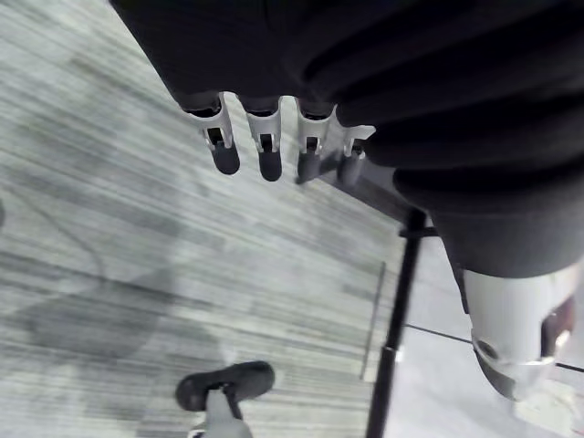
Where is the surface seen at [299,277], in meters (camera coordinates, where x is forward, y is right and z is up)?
(0.680, 0.001, -0.126)

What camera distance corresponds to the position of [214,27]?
2.45 inches

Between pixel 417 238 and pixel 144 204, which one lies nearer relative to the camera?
pixel 144 204

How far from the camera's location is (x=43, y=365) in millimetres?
441

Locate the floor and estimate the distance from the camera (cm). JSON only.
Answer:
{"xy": [109, 236], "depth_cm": 50.5}

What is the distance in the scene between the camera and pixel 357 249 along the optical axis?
77.6 cm

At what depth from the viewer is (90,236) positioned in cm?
49.0

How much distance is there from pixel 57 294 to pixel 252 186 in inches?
16.10

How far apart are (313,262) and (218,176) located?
1.020 feet

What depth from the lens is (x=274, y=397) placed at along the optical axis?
620mm

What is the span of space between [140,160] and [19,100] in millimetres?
198

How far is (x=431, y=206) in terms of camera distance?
66 mm

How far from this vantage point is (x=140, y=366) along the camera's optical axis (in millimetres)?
509

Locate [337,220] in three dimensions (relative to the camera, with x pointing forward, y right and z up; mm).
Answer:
(752, 104, 19)

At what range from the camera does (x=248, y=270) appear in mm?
626

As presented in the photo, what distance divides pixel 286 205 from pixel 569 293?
24.26 inches

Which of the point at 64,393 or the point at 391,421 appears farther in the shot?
the point at 391,421

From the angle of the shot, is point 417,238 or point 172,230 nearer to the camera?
point 172,230
